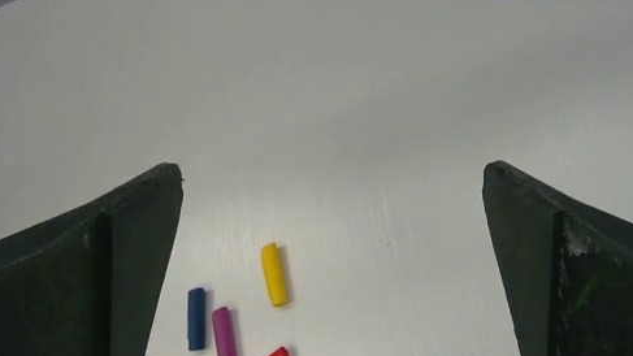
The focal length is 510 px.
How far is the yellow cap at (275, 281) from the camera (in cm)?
34.5
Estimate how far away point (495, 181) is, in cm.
13.9
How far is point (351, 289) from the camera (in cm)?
33.6
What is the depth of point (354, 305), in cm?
33.1
